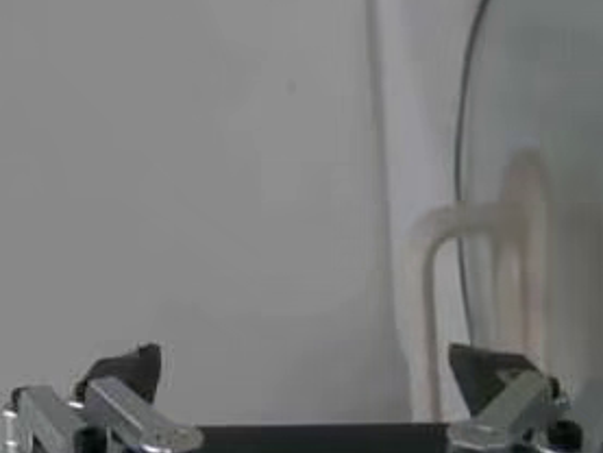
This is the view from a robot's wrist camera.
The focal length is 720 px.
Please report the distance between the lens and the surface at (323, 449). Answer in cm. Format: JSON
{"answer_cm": 16.8}
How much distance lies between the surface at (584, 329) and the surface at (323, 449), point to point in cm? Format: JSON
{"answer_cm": 14.5}
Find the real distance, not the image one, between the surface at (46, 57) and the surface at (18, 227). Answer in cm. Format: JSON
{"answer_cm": 13.8}
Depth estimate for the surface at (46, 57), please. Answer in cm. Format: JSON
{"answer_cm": 52.2}
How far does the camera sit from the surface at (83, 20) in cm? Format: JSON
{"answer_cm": 51.7}
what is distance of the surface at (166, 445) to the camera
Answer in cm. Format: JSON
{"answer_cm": 15.5}
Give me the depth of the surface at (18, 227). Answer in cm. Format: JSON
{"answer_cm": 56.1}
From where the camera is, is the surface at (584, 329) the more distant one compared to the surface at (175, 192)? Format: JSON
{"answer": false}
